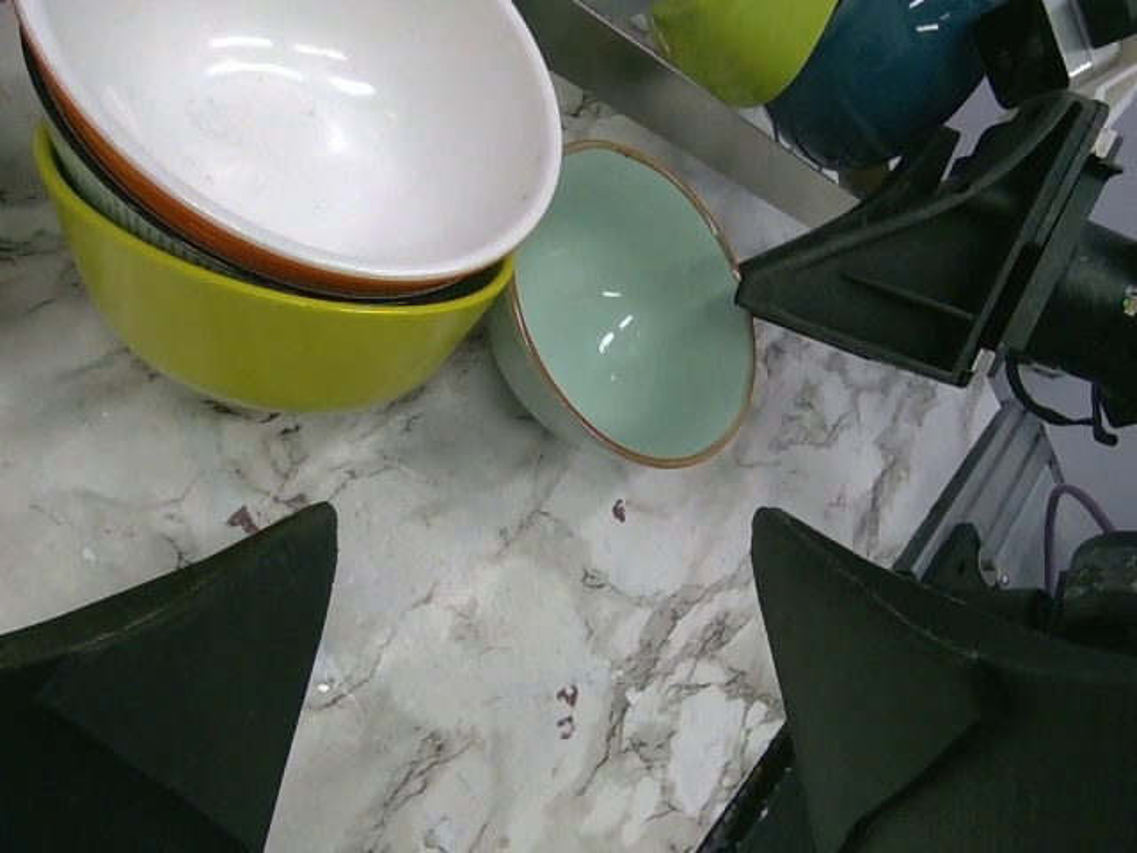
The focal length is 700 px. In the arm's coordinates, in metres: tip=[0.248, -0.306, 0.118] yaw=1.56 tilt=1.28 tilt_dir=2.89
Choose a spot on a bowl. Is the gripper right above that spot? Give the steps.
Bowl: pixel (306, 141)
Going straight down, the gripper lands at: (354, 570)
Offset right in the image ~ -0.046 m
Offset up in the image ~ 0.111 m
Image right, in the arm's axes = (cos(yaw), sin(yaw)) = (cos(1.56), sin(1.56)) = (0.011, 1.000)
Image up, in the arm's axes = (-sin(yaw), cos(yaw)) = (-1.000, 0.011)
Move = offset right * image right + offset up * image up = -0.046 * (0.011, 1.000) + 0.111 * (-1.000, 0.011) = (-0.112, -0.045) m
Target = tip + move = (0.248, -0.306) + (-0.112, -0.045) = (0.136, -0.351) m
Length of the move = sqrt((-0.112)**2 + (-0.045)**2) = 0.121 m
Lined up (within 0.02 m)? 0.121 >= 0.02, so no
